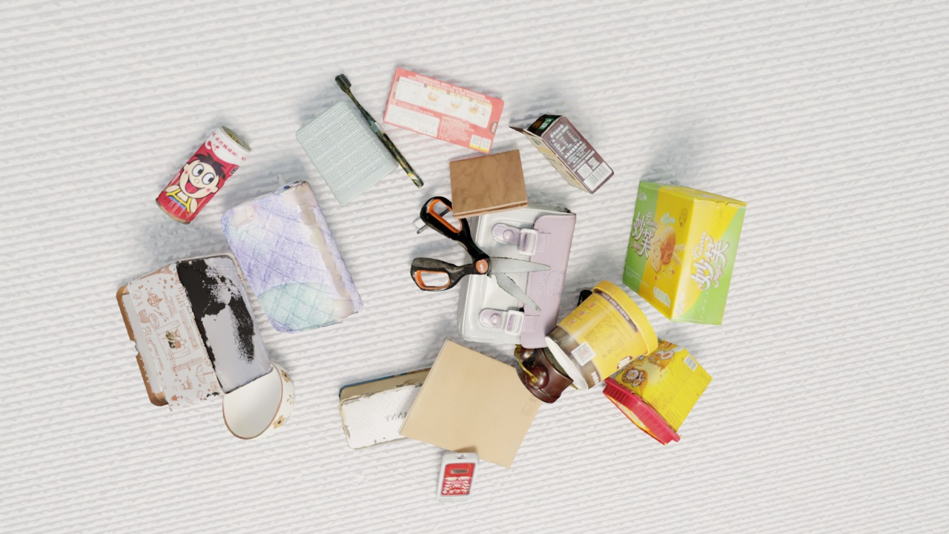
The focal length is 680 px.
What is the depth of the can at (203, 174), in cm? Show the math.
Endpoints: (238, 135), (167, 215)
Physical size ≈ 14.2 cm
Size in the image = √((238 - 167)² + (215 - 135)²) = 107 px
Depth = focal length · physical size / size in the image = 680 · 14.2 / 107 = 90.2 cm
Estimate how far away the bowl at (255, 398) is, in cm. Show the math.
Endpoints: (227, 427), (293, 384)
Physical size ≈ 11.3 cm
Size in the image = √((293 - 227)² + (427 - 384)²) = 79 px
Depth = focal length · physical size / size in the image = 680 · 11.3 / 79 = 97.3 cm
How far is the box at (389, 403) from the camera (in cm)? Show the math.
Endpoints: (339, 392), (428, 373)
Physical size ≈ 13.5 cm
Size in the image = √((428 - 339)² + (392 - 373)²) = 91 px
Depth = focal length · physical size / size in the image = 680 · 13.5 / 91 = 100.9 cm
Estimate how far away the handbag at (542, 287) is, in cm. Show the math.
Endpoints: (527, 206), (527, 348)
Physical size ≈ 20.1 cm
Size in the image = 348 - 206 = 142 px
Depth = focal length · physical size / size in the image = 680 · 20.1 / 142 = 96.3 cm
